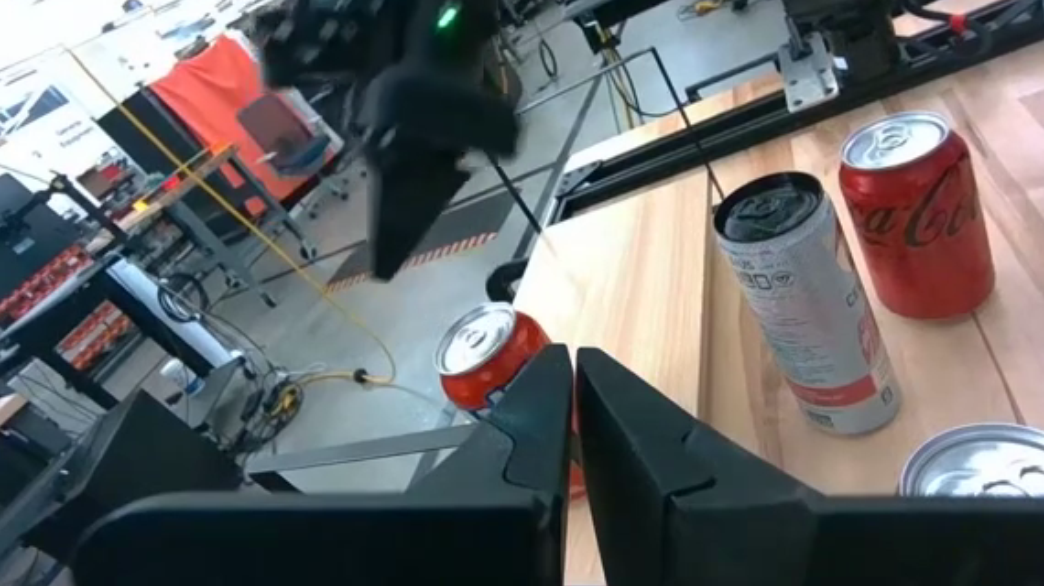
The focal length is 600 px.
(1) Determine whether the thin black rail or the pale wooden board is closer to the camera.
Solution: The pale wooden board, it seems.
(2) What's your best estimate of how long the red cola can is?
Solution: My estimate is 5.1 inches.
